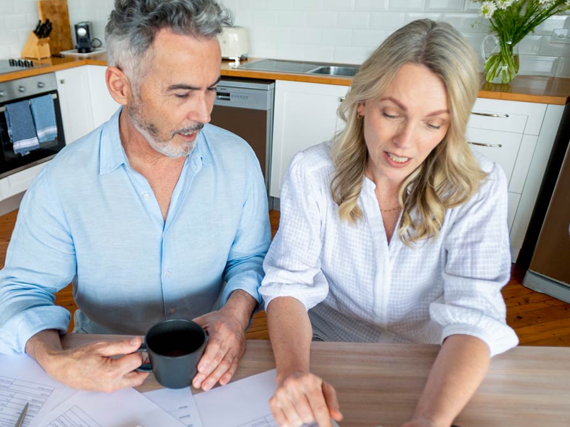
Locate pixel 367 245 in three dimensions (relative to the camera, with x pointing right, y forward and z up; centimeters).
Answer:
(18, 116, -7)

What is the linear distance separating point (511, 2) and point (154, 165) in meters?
2.05

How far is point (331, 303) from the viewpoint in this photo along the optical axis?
1.30 meters

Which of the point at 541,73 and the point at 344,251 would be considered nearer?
the point at 344,251

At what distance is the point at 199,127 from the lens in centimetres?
106

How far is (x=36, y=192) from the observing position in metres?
1.01

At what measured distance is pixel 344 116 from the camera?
1.20 metres

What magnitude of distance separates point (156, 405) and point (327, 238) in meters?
0.58

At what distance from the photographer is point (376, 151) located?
1093mm

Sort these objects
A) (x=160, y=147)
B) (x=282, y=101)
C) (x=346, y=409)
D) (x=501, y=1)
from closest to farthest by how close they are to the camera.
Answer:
(x=346, y=409)
(x=160, y=147)
(x=501, y=1)
(x=282, y=101)

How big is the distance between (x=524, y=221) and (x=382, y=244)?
6.13ft

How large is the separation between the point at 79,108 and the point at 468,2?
8.44ft

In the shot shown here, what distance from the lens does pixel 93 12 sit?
3.97m

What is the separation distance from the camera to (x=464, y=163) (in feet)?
3.55

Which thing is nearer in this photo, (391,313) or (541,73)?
(391,313)

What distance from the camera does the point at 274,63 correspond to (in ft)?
11.3

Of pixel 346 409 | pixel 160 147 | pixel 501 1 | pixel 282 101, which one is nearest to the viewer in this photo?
pixel 346 409

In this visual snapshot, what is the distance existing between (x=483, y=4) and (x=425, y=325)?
1894 millimetres

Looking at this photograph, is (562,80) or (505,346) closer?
(505,346)

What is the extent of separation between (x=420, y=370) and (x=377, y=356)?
0.07 metres

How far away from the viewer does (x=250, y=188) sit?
1226 mm

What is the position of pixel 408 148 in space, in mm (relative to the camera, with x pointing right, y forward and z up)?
(237, 1042, 127)

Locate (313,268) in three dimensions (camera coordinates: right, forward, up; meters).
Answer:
(0.06, 1.12, -0.12)
